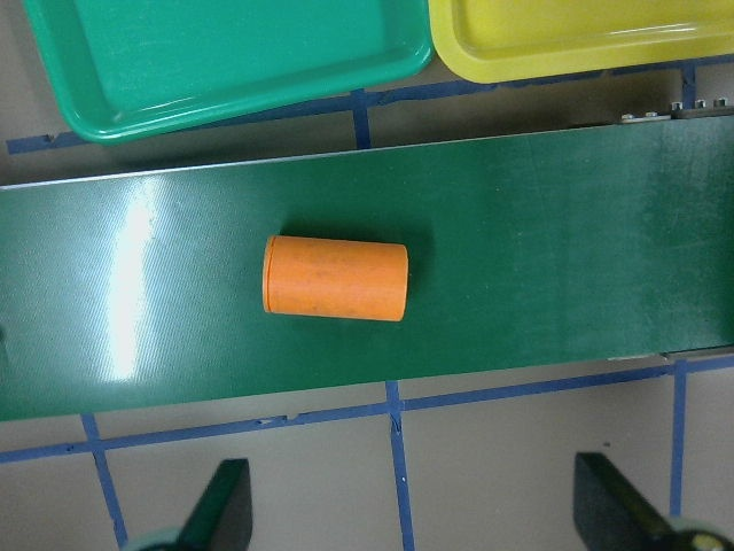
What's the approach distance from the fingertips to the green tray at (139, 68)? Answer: 22.2 centimeters.
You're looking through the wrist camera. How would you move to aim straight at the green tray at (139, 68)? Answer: Left 16.9 centimeters, up 17.5 centimeters.
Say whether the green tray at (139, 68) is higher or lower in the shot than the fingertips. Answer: Higher.
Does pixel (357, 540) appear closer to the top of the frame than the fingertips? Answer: No.
